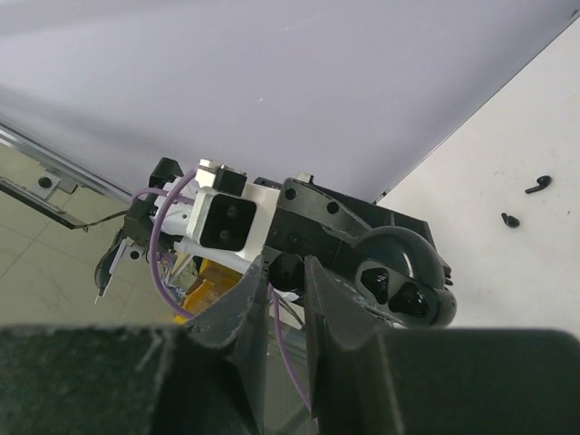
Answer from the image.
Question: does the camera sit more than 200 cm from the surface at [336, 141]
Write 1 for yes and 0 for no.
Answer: 0

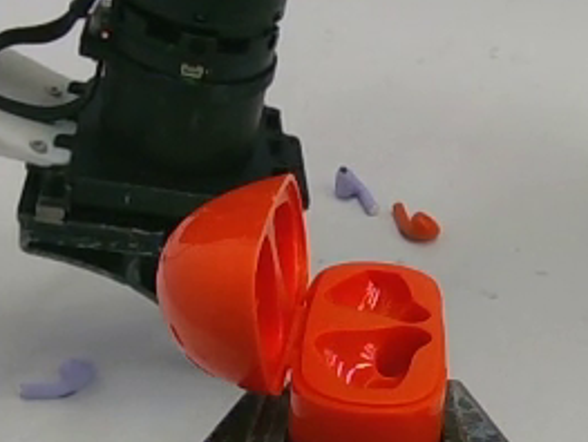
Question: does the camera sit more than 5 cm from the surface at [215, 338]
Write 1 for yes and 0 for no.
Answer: 1

